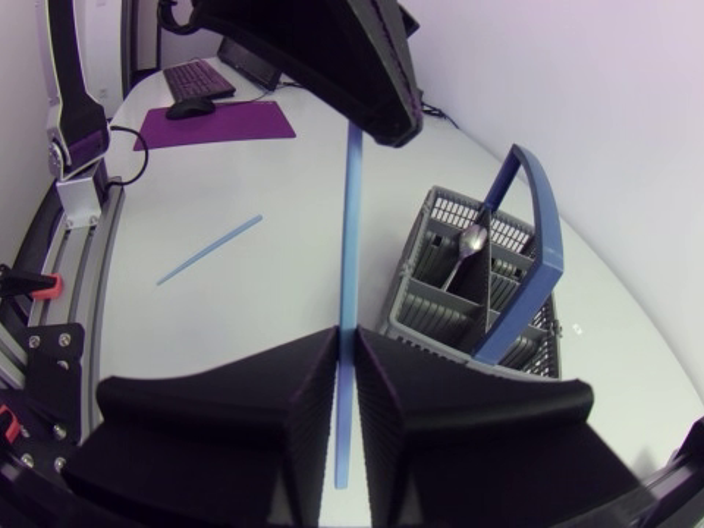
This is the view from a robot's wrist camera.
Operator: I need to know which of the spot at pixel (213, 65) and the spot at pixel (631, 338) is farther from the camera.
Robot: spot at pixel (213, 65)
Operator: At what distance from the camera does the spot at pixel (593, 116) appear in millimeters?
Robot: 546
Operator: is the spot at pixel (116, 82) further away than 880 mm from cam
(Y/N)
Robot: Y
